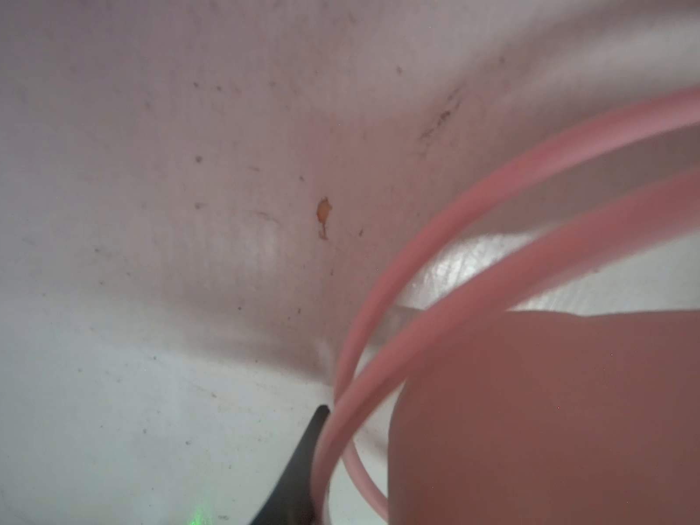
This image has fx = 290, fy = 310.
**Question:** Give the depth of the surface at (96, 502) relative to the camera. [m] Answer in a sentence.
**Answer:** It's about 0.150 m away.

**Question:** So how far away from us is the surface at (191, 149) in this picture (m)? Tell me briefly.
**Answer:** Approximately 0.071 m.

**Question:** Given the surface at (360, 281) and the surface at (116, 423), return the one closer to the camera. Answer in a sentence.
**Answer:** I'd say the surface at (360, 281).

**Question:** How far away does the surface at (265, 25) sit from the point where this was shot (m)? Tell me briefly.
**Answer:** About 0.059 m.

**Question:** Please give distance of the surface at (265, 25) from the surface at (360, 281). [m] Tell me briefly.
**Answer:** Best guess: 0.060 m.

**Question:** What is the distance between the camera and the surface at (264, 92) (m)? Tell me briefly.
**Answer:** Depth: 0.064 m.

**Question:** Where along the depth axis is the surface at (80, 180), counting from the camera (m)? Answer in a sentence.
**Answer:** The depth is 0.075 m.

